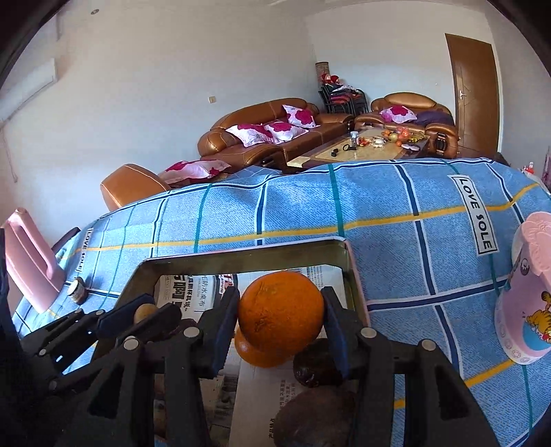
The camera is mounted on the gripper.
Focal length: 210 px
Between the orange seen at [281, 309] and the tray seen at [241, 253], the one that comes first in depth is the orange.
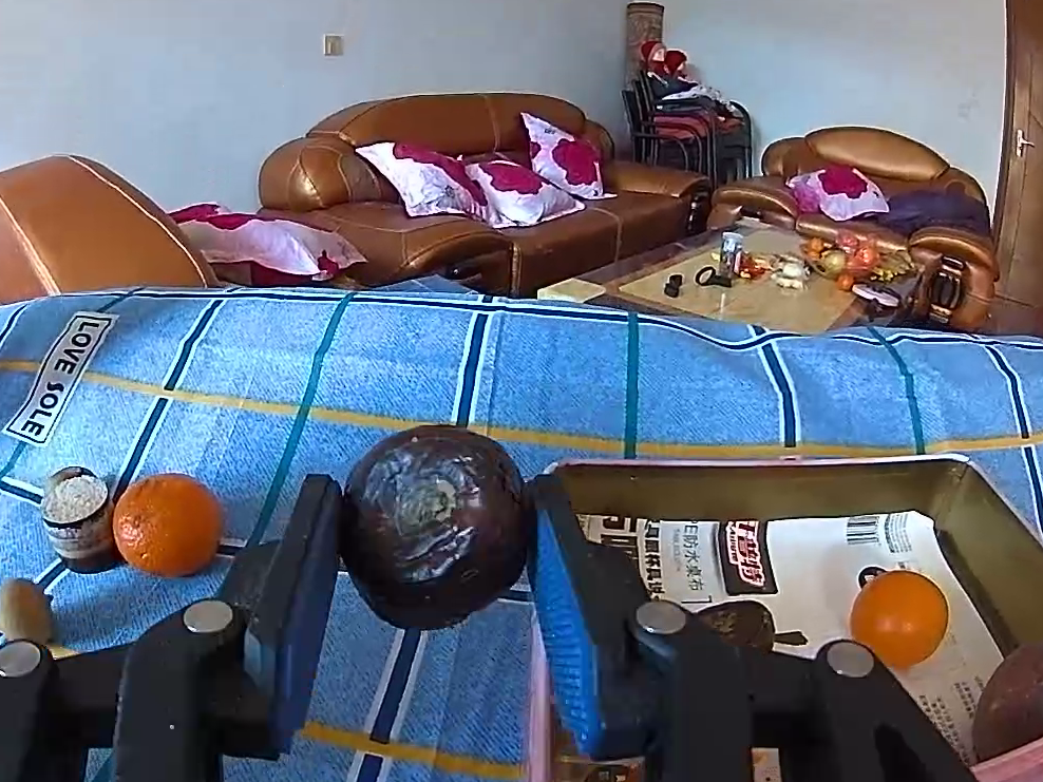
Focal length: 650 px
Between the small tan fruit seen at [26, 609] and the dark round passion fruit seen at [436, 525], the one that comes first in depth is the dark round passion fruit.
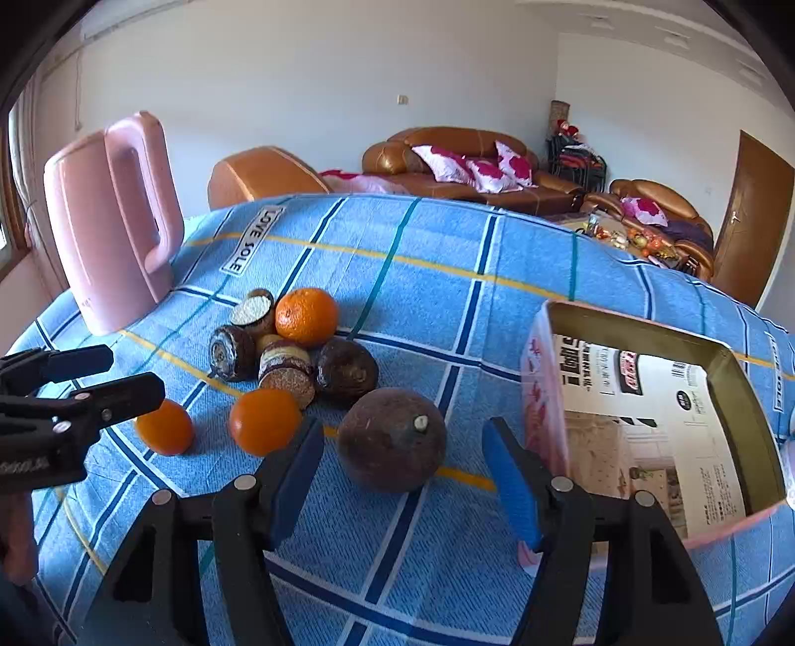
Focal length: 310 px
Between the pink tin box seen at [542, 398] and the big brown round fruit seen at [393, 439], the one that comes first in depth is the big brown round fruit.
